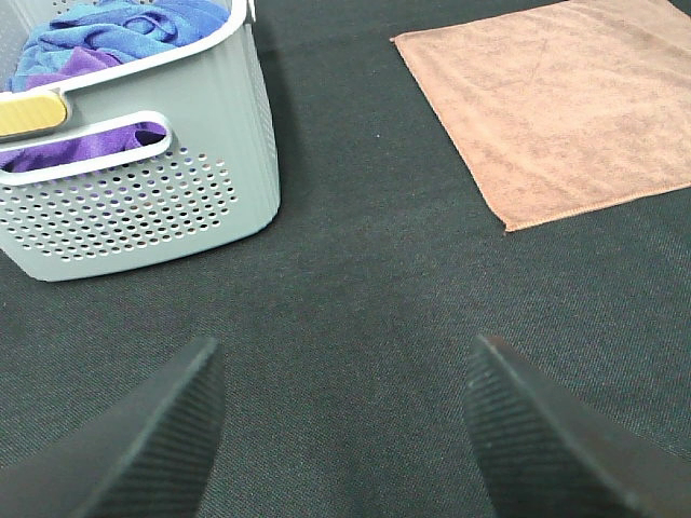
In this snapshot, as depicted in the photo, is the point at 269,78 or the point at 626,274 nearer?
the point at 626,274

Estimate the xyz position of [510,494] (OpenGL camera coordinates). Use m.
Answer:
(0.031, -0.048, -0.099)

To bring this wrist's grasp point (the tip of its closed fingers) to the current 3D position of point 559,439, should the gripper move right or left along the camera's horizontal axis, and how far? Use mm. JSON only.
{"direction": "right", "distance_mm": 32}

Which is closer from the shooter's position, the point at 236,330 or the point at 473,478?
the point at 473,478

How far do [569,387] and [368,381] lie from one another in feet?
0.450

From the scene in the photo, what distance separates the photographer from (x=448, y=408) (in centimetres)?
36.5

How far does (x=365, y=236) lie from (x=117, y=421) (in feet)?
1.287

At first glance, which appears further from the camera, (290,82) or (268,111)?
(290,82)

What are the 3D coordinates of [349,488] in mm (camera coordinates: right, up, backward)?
(4, -160, -339)

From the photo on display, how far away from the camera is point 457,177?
0.506 meters

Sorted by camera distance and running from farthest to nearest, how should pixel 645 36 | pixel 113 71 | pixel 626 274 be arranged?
pixel 645 36 > pixel 626 274 > pixel 113 71

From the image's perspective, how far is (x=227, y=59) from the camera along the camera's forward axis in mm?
349

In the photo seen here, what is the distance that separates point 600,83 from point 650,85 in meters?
0.048

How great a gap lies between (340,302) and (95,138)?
217 millimetres

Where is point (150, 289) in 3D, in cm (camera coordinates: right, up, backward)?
(-16.4, -4.6, -45.5)

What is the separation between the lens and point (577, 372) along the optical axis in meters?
0.373

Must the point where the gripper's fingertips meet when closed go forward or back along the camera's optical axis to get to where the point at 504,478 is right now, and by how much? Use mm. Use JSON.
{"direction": "back", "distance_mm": 20}

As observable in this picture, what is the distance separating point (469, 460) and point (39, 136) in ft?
1.126

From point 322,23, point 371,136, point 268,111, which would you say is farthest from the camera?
point 322,23

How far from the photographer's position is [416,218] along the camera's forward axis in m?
0.478

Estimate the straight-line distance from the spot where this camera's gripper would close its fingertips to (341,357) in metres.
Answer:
0.283

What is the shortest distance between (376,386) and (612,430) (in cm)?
31.0

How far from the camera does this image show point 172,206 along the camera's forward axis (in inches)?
16.50

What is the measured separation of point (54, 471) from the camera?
6.9 cm

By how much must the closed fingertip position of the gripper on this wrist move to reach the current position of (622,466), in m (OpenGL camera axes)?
(0.037, 0.001, 0.050)

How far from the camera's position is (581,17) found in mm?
658

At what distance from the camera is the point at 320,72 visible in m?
0.639
